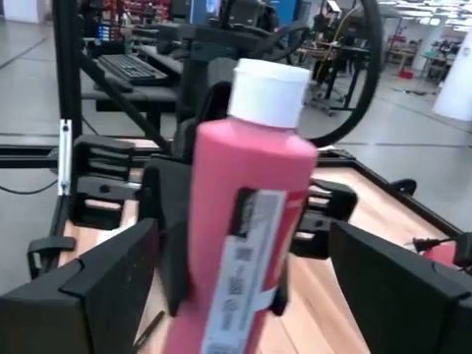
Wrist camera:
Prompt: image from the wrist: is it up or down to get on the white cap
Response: Up.

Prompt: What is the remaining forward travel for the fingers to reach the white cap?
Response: Roughly 0.014 m.

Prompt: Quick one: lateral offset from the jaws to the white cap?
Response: 0.008 m to the right.

